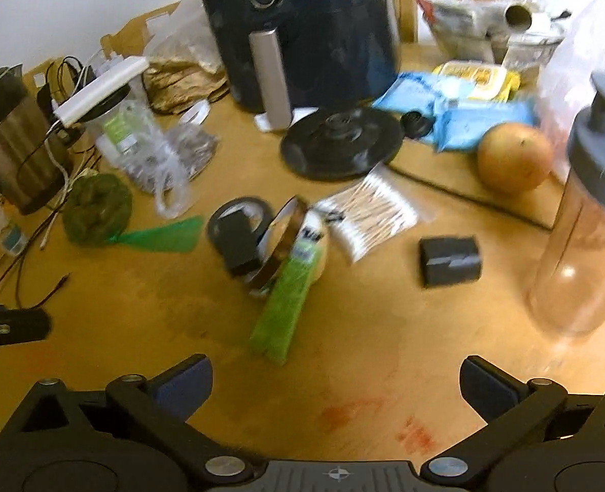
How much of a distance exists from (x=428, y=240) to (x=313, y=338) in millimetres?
122

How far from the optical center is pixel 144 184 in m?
0.49

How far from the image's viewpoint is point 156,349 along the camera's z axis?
13.28 inches

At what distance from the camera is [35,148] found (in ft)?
1.78

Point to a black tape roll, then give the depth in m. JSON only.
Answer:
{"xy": [217, 232], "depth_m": 0.387}

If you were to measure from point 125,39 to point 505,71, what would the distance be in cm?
92.2

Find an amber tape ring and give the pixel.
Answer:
[281,242]

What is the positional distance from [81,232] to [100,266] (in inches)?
2.54

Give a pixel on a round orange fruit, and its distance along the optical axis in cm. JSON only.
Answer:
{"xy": [514, 156], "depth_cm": 30.6}

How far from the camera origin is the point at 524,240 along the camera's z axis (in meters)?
0.31

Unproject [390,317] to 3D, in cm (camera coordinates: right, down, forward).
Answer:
(7.0, 5.7, 29.8)

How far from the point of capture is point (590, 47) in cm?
24.0

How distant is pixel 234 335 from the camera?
32.5 cm

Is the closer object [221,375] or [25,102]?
[221,375]

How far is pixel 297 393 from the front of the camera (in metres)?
0.28

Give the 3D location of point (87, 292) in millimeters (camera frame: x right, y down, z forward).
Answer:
(-263, 53, 411)

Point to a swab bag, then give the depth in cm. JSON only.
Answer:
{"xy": [372, 212], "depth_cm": 34.5}

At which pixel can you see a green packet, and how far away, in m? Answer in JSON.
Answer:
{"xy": [286, 308], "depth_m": 0.294}

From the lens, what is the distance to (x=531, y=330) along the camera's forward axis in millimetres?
256

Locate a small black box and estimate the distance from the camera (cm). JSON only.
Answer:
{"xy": [451, 260], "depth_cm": 27.6}

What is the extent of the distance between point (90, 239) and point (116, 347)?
17.3cm

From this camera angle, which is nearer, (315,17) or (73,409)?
(73,409)

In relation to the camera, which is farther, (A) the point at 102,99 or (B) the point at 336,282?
(A) the point at 102,99
